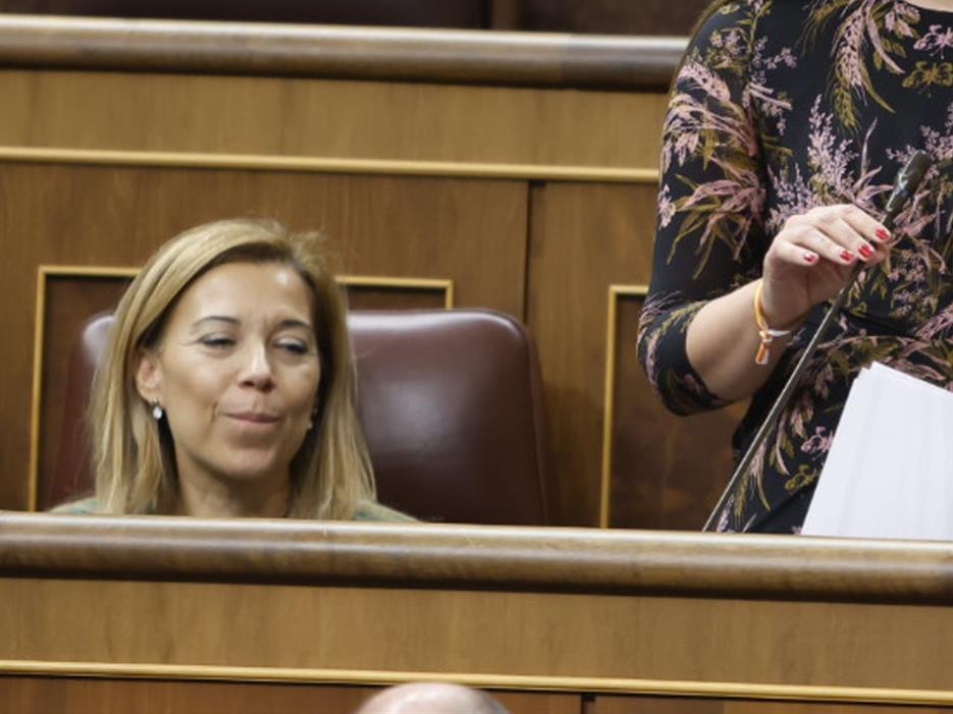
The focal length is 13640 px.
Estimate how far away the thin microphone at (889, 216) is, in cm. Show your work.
Edges: (926, 153), (705, 525)
Actual size parallel to the image plane: about 33.5 cm
Size in the image = sqrt((926 - 705)^2 + (525 - 153)^2) = 433 px
Depth = focal length * actual size / size in the image = 13640 * 33.5 / 433 = 1055.3 cm
